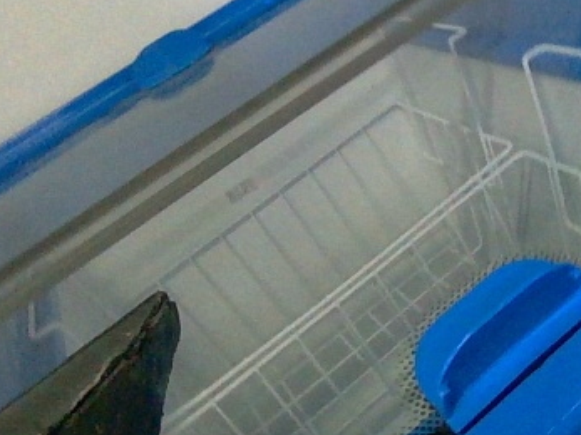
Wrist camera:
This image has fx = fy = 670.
To grasp the blue handle seen at (508, 330), the gripper must open about 1.4 inches.
The object referred to as the blue handle seen at (508, 330) is roughly 2.9 inches long.
